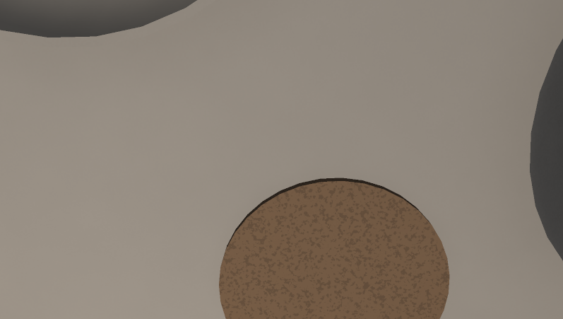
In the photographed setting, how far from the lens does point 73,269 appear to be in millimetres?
204

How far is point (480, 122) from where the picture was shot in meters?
0.18

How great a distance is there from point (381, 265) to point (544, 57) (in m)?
0.11

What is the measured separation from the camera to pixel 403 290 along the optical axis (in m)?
0.20

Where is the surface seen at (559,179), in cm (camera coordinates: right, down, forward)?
(10.9, 0.8, 17.3)

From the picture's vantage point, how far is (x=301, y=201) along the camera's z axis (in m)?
0.19

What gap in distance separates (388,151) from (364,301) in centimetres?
7.1

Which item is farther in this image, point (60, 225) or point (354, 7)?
point (60, 225)

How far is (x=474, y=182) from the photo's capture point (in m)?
0.19

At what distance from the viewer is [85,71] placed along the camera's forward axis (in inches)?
6.99

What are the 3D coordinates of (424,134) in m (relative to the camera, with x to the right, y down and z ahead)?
(0.059, -0.010, 0.184)

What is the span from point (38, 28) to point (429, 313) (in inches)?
7.68

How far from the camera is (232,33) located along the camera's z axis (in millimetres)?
173

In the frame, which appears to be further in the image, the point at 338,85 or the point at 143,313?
the point at 143,313

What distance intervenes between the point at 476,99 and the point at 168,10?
0.406 feet

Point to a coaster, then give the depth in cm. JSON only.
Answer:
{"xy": [334, 262], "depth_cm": 19.7}

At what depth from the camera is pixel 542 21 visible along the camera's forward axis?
0.17m
